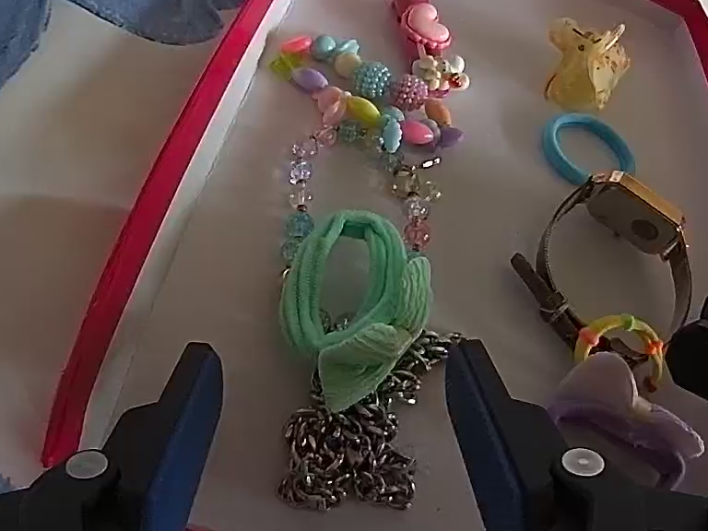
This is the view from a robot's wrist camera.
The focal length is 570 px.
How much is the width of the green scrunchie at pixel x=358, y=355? I'd estimate 3.9 cm.
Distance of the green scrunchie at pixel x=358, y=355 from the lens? About 13.0 cm.
